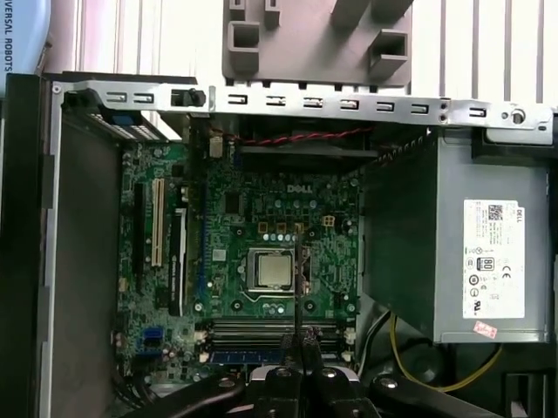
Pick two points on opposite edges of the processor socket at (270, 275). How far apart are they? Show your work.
Real size: about 4.5 cm
Opposite edges: (270, 248), (270, 293)
Apparent size = 293 - 248 = 45 px
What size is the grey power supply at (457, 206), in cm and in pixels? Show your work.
Real size: about 13.8 cm
Opposite edges: (457, 132), (457, 342)
Apparent size = 342 - 132 = 210 px
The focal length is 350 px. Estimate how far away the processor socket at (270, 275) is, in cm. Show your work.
Depth = focal length * real size / apparent size = 350 * 4.5 / 45 = 35.0 cm
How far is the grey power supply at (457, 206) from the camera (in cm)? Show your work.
Depth = focal length * real size / apparent size = 350 * 13.8 / 210 = 23.0 cm
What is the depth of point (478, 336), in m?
0.225
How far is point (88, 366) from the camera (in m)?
0.292
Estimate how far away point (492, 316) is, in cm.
22.6
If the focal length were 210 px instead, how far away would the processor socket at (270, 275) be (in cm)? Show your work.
Depth = focal length * real size / apparent size = 210 * 4.5 / 45 = 21.0 cm
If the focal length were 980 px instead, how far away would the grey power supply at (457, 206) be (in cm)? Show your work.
Depth = focal length * real size / apparent size = 980 * 13.8 / 210 = 64.4 cm
